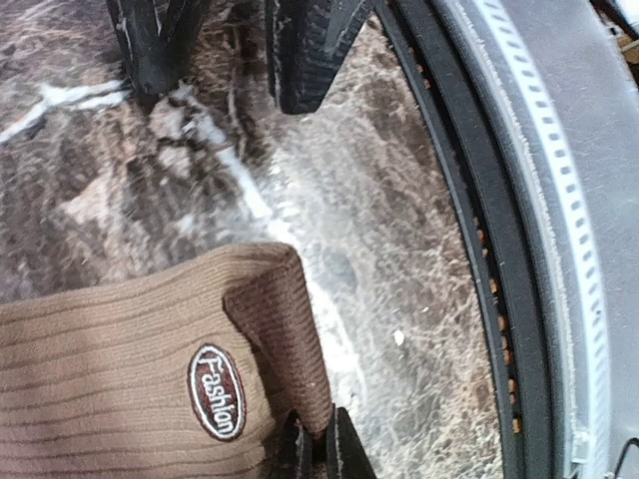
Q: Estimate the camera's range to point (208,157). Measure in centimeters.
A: ~10 cm.
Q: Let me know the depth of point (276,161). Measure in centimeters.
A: ~11 cm.
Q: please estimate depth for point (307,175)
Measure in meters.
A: ~0.11 m.
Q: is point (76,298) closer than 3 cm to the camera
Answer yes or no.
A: No.
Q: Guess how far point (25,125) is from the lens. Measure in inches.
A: ~3 in.
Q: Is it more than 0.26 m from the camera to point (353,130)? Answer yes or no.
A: No.
